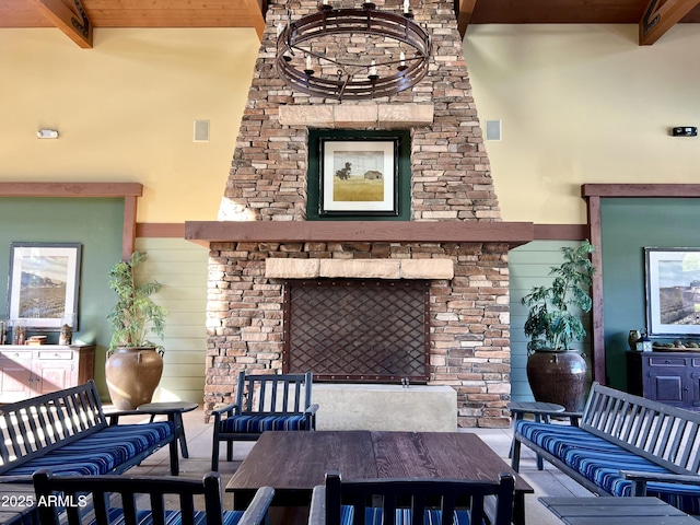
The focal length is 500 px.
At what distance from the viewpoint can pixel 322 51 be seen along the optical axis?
236 inches

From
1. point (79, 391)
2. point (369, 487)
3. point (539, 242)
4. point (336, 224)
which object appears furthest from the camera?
point (539, 242)

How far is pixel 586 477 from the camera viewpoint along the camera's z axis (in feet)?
9.19

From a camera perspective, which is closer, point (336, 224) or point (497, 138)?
point (336, 224)

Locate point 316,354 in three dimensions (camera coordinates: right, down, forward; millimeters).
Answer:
(-360, 997, 5434)

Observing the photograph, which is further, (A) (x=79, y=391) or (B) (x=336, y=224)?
(B) (x=336, y=224)

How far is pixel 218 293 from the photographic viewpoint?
5.61 meters

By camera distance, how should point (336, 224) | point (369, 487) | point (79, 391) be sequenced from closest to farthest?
point (369, 487)
point (79, 391)
point (336, 224)

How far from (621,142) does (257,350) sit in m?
5.53

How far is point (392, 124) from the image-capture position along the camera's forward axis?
5938 millimetres

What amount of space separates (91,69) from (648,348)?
27.2 ft

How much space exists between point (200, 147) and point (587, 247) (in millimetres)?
5192

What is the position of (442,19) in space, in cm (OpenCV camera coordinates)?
(111, -294, 607)

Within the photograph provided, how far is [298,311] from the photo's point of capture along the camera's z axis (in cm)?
553

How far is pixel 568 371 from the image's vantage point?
5.56 meters

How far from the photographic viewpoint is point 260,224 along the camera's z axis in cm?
533

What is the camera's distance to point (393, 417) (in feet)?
16.4

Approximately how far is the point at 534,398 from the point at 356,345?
2.40 m

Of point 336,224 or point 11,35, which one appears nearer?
point 336,224

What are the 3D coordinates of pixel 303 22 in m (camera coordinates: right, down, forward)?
(-0.27, -1.42, 2.97)

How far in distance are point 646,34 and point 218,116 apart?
233 inches

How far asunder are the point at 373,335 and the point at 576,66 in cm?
476

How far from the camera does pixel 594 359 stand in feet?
21.3
